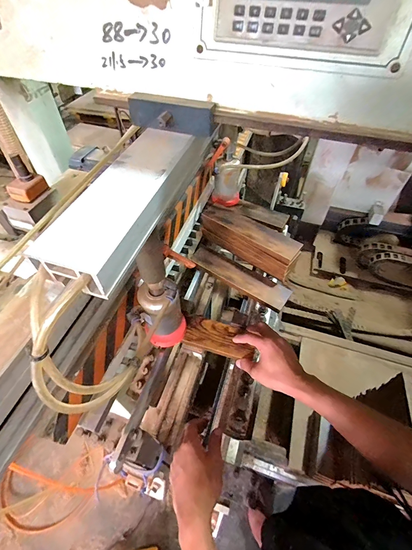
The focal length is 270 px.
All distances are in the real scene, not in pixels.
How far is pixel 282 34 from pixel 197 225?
0.513 metres

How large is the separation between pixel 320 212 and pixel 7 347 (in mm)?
1933

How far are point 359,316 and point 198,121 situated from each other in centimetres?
174.7

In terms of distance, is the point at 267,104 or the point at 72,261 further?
the point at 267,104

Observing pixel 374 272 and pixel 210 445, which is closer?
pixel 210 445

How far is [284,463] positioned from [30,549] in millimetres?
1021

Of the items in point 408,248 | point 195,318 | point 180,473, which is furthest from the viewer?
point 408,248

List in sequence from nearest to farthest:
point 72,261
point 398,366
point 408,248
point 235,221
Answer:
1. point 72,261
2. point 235,221
3. point 398,366
4. point 408,248

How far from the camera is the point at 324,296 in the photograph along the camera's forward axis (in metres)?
1.820

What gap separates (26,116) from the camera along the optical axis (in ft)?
2.621

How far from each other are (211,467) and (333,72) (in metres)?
0.523

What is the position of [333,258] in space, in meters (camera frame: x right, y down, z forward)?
(0.912, -0.119, 1.940)

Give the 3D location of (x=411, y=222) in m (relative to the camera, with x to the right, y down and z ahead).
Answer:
(1.430, -0.368, 1.886)

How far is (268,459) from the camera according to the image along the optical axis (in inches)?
40.01

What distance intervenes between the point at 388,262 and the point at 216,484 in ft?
5.692

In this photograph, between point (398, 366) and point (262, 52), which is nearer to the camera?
point (262, 52)

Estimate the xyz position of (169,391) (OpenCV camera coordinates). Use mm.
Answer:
(-124, 403, 937)

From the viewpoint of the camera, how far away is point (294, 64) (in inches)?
11.52

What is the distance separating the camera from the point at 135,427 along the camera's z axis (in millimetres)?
476

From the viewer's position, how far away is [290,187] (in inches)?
73.73

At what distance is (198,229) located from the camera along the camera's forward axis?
0.776m

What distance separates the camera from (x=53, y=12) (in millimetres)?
333

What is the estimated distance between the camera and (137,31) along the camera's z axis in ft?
1.047
